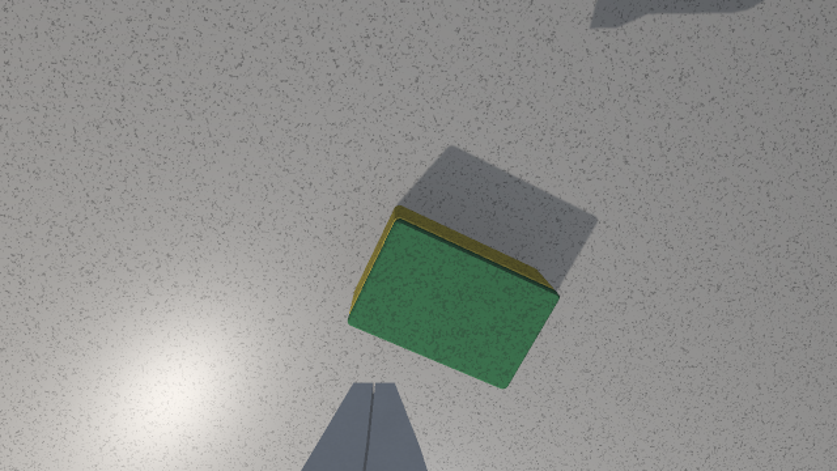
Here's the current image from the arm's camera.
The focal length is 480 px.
Camera-to-sponge at (x=451, y=298) range? No need to be exact. Say it as you would aloud.
Answer: two hundred twenty-nine millimetres
Estimate how much forward motion is left before the fingertips draw level with the point at (x=705, y=213). No need to be exact. Say it as you would aloud.
Answer: one hundred forty-one millimetres
How far left or right of the fingertips is the point at (x=705, y=213)? No need to be exact. Say it as you would aloud.
Answer: one hundred seventy-four millimetres right
sideways + vertical offset from gripper axis to the point at (x=427, y=157)
No need to be exact. Say it as you would aloud.
Answer: eighteen millimetres right, twelve millimetres up
aim check on the sponge at (x=451, y=298), tolerance 20 millimetres
Answer: no
Can you tell how far the point at (x=385, y=253) is from the camera? No need to be exact. Say it as you would aloud.
Answer: two hundred twenty-one millimetres
How far forward is the point at (x=427, y=157), measured from the fingertips along where the gripper points? No need to be exact. Say it as you would aloud.
Answer: one hundred forty-five millimetres
